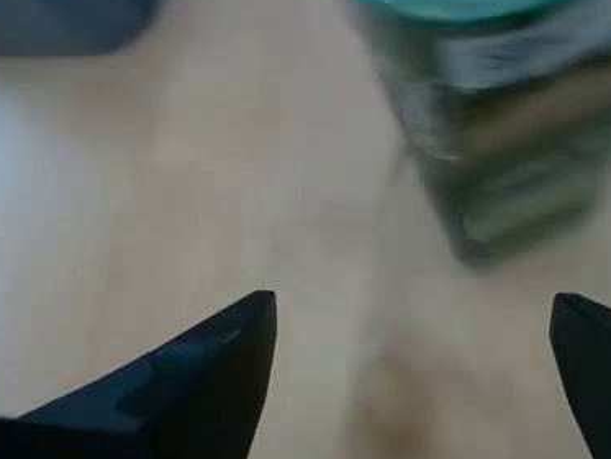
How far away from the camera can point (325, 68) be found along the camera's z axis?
0.636 feet

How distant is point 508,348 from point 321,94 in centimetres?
10.7

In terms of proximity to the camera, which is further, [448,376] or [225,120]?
[225,120]

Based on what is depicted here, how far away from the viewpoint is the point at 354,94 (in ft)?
0.611

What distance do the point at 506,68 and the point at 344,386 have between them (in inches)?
4.26

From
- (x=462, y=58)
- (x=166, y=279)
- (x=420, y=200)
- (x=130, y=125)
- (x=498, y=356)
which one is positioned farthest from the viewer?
(x=130, y=125)

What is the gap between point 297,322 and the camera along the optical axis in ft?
0.547

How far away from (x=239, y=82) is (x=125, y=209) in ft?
0.209

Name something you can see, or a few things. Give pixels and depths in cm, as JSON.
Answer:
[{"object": "jar", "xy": [510, 74], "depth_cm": 7.7}]

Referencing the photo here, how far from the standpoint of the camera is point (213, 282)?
0.592 ft

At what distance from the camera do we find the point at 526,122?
0.289ft

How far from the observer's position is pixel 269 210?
0.182 meters

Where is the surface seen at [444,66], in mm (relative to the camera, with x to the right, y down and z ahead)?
(20, -24, 76)

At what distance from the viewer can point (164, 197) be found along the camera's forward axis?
198mm

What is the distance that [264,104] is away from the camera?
19.7cm

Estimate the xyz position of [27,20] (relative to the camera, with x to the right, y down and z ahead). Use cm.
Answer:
(-10.9, -8.2, 21.7)

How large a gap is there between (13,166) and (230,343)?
0.602 feet

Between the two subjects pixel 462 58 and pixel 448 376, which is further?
pixel 448 376
